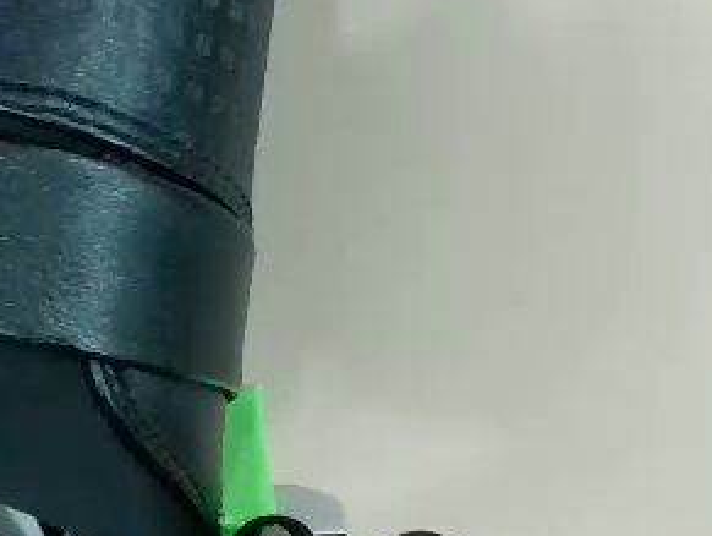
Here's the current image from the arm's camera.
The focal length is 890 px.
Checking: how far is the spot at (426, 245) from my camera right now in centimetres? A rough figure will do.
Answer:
Around 24cm
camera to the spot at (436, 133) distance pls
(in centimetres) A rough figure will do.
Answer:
Around 23cm
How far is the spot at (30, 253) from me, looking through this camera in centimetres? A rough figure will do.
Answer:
Around 8cm
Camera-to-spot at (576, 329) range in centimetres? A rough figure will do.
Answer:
Around 26cm
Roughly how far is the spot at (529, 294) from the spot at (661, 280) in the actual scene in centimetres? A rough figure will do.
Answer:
Around 4cm
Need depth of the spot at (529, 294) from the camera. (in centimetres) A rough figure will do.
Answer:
Around 25cm
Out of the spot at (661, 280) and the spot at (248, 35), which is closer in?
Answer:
The spot at (248, 35)
